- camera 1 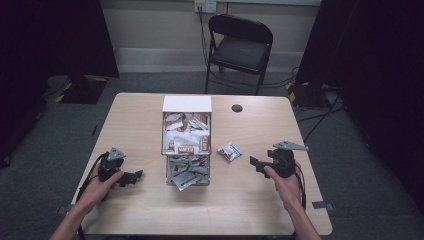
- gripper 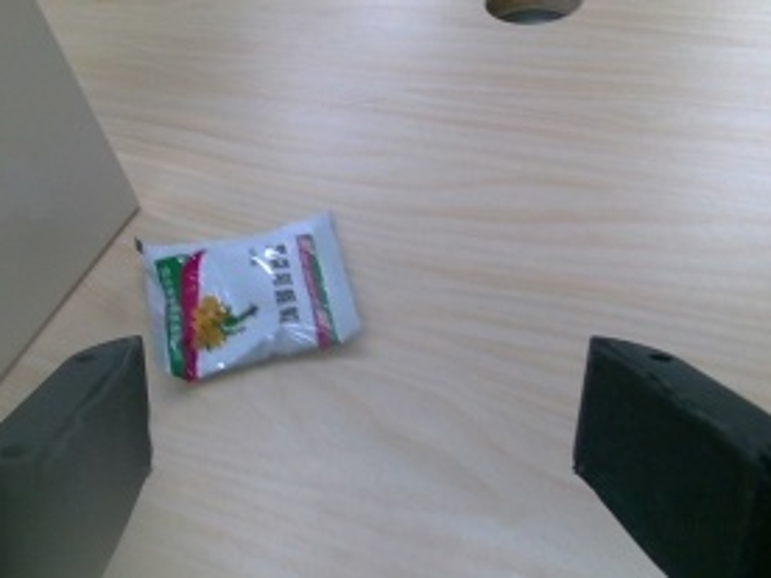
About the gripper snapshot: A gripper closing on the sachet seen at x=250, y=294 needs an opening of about 7.7 cm.
